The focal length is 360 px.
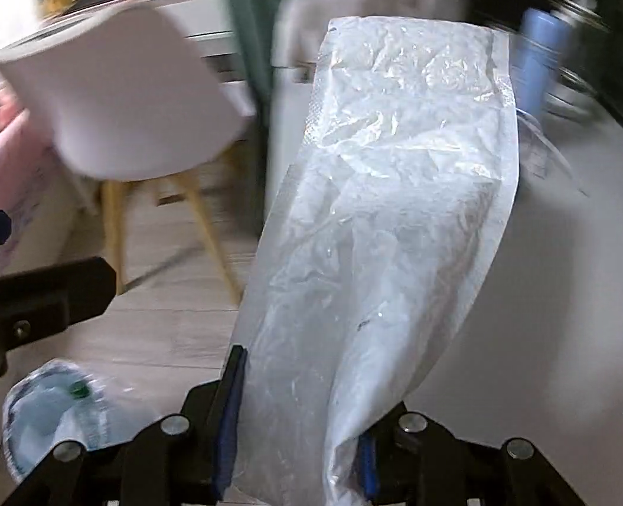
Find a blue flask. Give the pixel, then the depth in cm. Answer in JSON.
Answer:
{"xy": [537, 50], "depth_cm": 36.3}

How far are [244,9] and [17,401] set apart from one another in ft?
2.886

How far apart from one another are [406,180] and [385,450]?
0.110 m

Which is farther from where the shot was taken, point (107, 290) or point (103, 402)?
point (103, 402)

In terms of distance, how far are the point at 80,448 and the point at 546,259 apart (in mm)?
406

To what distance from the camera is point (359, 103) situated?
18.5cm

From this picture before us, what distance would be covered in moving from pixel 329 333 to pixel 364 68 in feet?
0.516

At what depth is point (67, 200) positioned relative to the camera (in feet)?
3.624

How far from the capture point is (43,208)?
0.957m

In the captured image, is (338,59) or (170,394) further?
(170,394)

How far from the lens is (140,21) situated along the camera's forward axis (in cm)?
35.5

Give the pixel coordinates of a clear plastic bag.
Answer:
[59,410]

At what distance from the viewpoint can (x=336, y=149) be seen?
0.588 ft

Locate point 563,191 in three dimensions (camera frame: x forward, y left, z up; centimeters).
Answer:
(40.4, -34.7, 8.8)

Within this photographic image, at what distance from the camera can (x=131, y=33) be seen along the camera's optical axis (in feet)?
1.190

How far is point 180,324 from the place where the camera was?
3.067 feet

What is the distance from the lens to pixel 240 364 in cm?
10.4

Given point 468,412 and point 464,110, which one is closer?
point 464,110

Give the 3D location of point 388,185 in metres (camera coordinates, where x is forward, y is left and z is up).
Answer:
(0.147, -0.032, 0.028)
